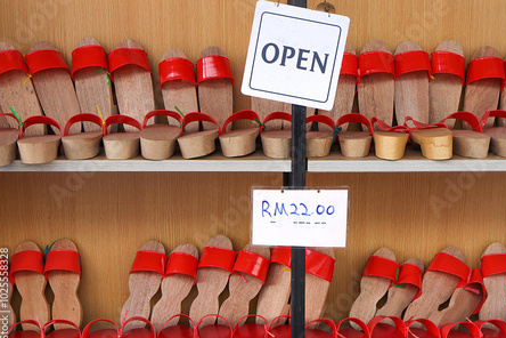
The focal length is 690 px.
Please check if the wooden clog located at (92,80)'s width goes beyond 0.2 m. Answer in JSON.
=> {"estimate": false}
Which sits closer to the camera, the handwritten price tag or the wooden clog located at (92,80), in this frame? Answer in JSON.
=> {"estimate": "handwritten price tag"}
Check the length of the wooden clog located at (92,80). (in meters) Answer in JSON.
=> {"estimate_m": 0.23}
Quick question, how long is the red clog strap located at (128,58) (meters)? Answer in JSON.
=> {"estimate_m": 0.10}
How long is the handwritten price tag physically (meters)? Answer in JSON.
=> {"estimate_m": 0.18}
